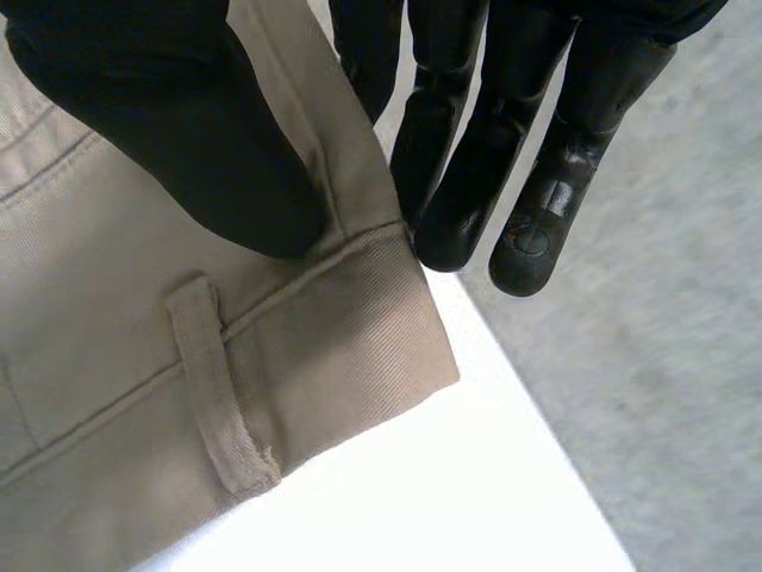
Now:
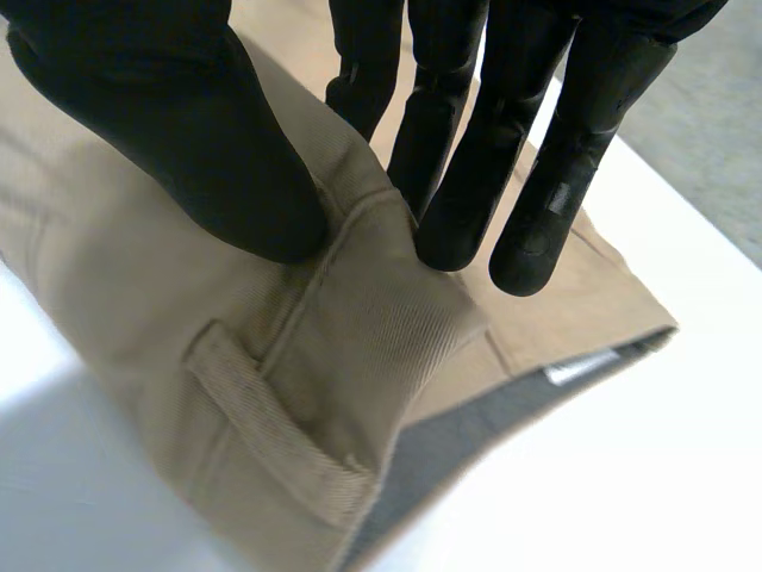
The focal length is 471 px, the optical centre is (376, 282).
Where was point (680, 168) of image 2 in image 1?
[548, 399]
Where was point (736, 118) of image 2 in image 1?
[596, 374]
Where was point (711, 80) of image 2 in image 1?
[581, 336]
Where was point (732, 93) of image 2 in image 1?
[595, 353]
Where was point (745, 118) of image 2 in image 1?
[602, 376]
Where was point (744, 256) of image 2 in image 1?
[588, 493]
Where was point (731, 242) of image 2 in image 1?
[580, 477]
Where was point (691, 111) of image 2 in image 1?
[563, 355]
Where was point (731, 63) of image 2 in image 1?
[597, 329]
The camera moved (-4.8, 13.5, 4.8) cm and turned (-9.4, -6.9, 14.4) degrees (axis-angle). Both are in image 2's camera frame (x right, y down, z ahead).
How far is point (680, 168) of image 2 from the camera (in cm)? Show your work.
In image 1: (548, 399)
Lens distortion: small
Corrected for the turn = (548, 399) rotated by (9.4, 6.9, -14.4) degrees = (626, 270)
Parallax in y = 270 - 168 = 102 px
Pixels from centre = 270 - 282 = -12 px
Depth = (focal length × move down - pixels from centre × move ahead) / parallax = (471 × 13.5 - (-12) × 4.8) / 102 = (6358.5 - (-57.6)) / 102 = 6416.1 / 102 = 62.9 cm
